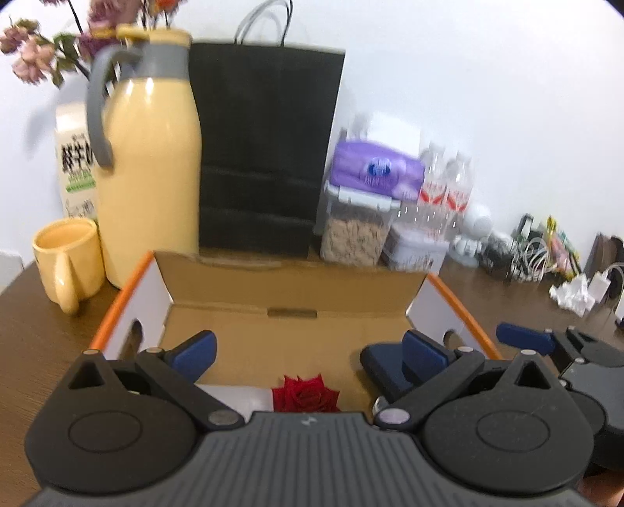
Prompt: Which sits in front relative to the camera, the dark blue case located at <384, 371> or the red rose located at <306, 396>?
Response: red rose

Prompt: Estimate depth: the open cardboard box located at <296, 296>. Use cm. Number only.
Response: 33.1

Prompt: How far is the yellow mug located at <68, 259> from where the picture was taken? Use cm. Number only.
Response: 23.7

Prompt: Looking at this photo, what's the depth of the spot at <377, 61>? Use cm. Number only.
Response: 42.7

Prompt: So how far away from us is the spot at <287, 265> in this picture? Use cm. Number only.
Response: 30.8

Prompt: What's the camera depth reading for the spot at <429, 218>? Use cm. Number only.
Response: 53.9

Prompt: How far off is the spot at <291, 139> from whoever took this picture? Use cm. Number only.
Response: 38.9

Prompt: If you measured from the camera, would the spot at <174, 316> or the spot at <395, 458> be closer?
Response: spot at <395, 458>

